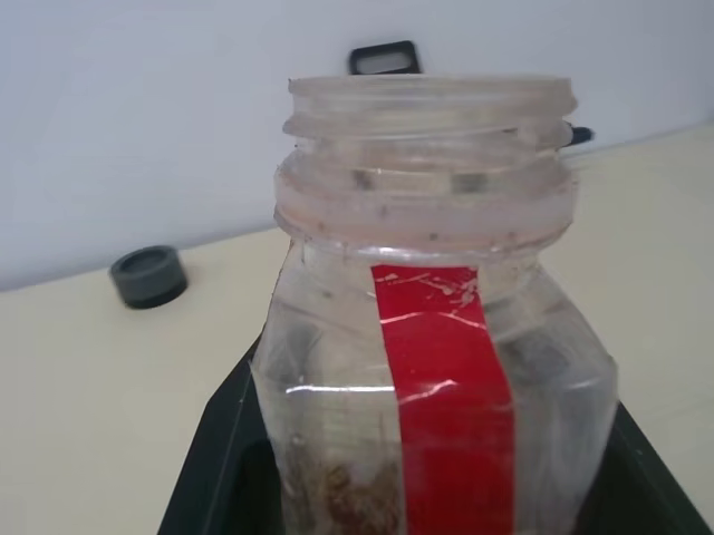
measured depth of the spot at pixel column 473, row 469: 68 millimeters.
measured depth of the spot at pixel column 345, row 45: 475 millimeters.
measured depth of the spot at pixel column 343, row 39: 471 millimeters.
